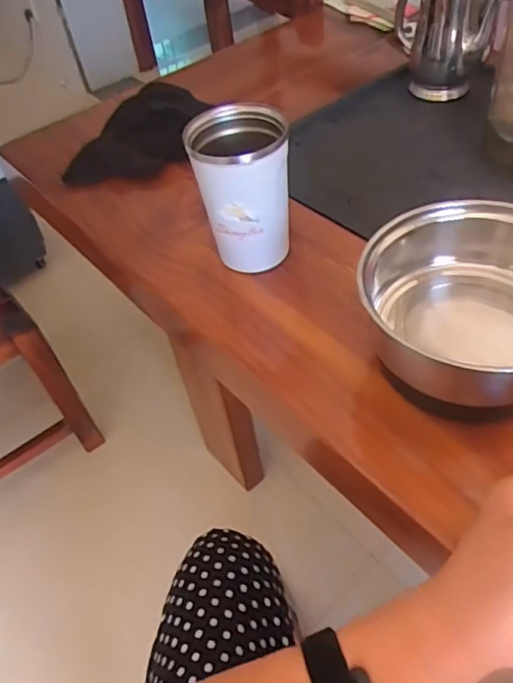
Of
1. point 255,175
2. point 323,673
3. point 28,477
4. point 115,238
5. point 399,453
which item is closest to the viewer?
point 323,673

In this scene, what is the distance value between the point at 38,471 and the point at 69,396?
15.3cm

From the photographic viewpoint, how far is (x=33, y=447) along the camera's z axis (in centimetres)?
108.6

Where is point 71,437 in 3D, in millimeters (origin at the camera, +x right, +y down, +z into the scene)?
(-370, 192, 1140)

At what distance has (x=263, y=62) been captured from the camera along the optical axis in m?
1.250

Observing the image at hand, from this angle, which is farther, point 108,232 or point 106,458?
point 106,458

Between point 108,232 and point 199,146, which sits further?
point 108,232

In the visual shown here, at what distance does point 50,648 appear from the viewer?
109.7 cm

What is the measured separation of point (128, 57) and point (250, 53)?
1.292 metres

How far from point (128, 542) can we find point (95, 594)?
0.372 feet

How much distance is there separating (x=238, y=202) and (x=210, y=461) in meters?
0.884

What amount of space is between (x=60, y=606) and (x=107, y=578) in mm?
98

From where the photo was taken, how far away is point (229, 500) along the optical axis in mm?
1243

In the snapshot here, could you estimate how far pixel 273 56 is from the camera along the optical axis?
1254 mm

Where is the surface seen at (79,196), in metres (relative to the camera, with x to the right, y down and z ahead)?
(-0.198, -0.163, 0.634)

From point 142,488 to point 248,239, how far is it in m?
0.857

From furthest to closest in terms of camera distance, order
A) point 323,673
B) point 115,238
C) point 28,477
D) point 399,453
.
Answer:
point 28,477 > point 115,238 > point 399,453 > point 323,673

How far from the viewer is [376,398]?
1.387ft

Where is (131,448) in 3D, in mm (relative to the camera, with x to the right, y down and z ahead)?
(-266, 226, 1206)

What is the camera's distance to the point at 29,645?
108.3 cm

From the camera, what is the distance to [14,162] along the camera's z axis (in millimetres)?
708

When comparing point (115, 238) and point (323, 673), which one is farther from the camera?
point (115, 238)

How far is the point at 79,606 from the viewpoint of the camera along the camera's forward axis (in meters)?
1.132
